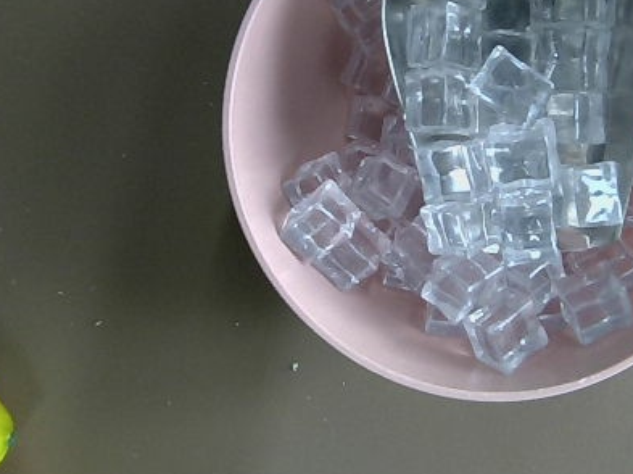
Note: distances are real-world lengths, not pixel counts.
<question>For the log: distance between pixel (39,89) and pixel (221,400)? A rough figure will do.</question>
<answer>About 18 centimetres</answer>
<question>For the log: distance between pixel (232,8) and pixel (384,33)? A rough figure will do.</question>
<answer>About 12 centimetres</answer>
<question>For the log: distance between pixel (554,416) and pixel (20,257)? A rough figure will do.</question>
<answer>About 28 centimetres</answer>
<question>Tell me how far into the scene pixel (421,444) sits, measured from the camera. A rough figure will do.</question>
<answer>About 38 centimetres</answer>
